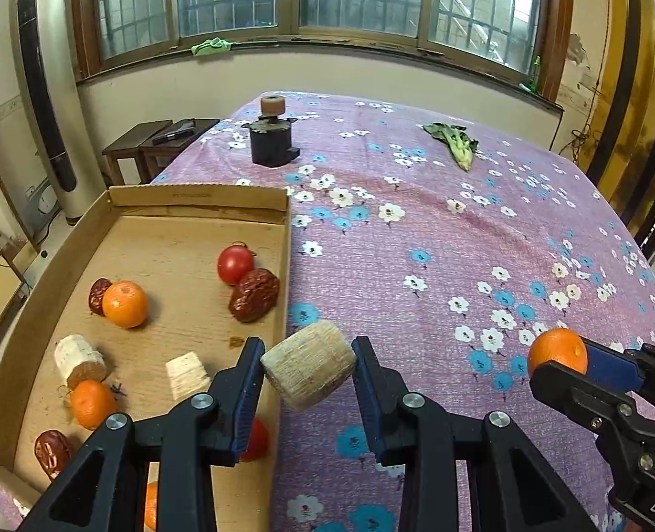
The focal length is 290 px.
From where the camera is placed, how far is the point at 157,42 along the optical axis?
3.638 feet

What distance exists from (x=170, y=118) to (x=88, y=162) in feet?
2.065

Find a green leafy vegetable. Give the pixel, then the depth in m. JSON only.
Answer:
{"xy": [453, 145], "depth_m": 0.449}

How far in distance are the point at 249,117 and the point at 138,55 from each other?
4.758 ft

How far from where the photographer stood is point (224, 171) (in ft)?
1.107

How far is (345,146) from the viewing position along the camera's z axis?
1.425ft

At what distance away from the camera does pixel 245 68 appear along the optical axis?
3.654ft

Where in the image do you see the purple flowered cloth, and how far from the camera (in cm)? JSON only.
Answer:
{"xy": [441, 252], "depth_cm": 28.2}

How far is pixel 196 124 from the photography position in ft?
4.065

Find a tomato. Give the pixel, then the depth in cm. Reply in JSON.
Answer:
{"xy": [235, 265], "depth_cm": 21.4}

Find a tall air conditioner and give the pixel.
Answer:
(41, 95)

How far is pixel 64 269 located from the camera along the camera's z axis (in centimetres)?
18.5

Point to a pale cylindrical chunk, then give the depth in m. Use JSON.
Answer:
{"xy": [307, 370], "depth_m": 0.099}

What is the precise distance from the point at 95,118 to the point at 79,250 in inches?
73.75

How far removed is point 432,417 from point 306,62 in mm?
1395

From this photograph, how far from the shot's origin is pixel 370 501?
130 mm

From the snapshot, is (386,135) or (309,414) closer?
(309,414)

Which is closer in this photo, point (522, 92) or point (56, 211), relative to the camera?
point (522, 92)

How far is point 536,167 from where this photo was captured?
50.3 cm

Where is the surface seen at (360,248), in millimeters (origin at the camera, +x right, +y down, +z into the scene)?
(31, -16, 276)

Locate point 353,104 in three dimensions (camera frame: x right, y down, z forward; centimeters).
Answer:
(6.6, -37.3, 60.6)

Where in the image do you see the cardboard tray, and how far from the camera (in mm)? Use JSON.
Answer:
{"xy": [196, 192], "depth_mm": 260}

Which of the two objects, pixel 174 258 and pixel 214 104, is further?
pixel 214 104
